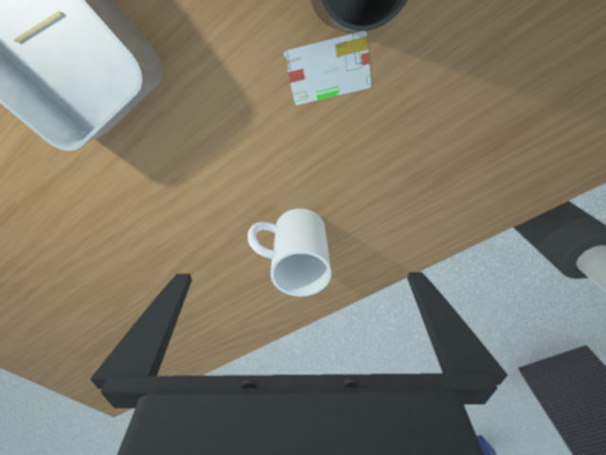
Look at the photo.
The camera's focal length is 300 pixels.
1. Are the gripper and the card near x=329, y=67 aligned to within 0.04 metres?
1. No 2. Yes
1. No
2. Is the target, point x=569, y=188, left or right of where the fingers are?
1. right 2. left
1. right
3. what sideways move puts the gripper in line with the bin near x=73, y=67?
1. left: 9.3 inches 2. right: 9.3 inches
1. left: 9.3 inches
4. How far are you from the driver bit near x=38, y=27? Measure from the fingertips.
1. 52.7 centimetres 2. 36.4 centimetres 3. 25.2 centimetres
2. 36.4 centimetres
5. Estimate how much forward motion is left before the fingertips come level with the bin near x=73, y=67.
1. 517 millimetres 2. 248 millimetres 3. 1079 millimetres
2. 248 millimetres
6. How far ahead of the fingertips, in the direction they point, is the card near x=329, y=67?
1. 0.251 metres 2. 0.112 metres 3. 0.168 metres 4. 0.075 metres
1. 0.251 metres
